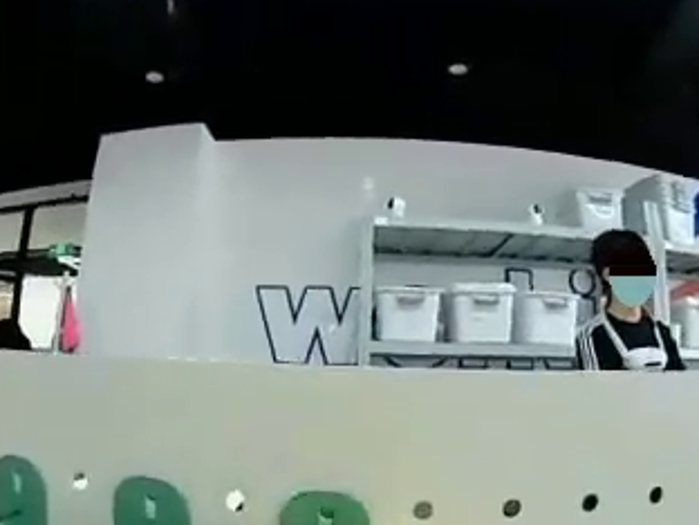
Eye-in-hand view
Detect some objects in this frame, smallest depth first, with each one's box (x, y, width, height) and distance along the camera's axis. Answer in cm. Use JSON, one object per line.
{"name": "white storage bin", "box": [513, 292, 65, 54], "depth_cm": 199.5}
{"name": "white storage bin", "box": [446, 283, 69, 60], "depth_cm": 200.7}
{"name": "white storage bin", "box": [376, 287, 65, 56], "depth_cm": 205.0}
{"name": "white storage bin", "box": [558, 188, 65, 43], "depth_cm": 205.1}
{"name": "white storage bin", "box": [623, 175, 72, 70], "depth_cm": 208.0}

